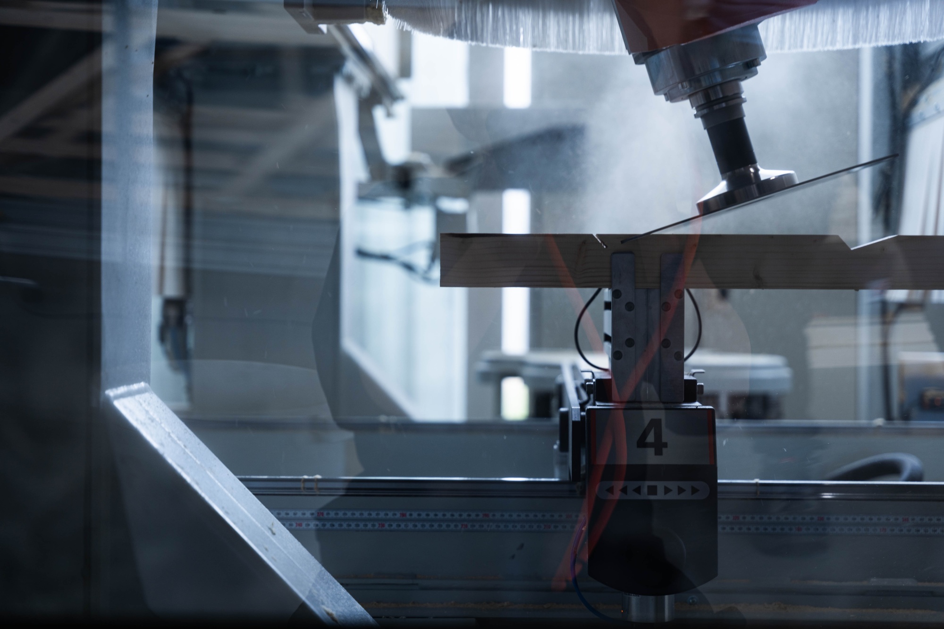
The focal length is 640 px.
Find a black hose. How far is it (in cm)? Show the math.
Pixel: (881, 468)
Edges: (826, 477), (923, 465)
Size in the image = sqrt((923 - 826)^2 + (477 - 465)^2) = 98 px
Physical size ≈ 21.0 cm
Depth = focal length * physical size / size in the image = 640 * 21.0 / 98 = 137.1 cm
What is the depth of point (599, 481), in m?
0.812
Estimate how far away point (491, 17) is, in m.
1.073
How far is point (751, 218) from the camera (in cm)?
166.3
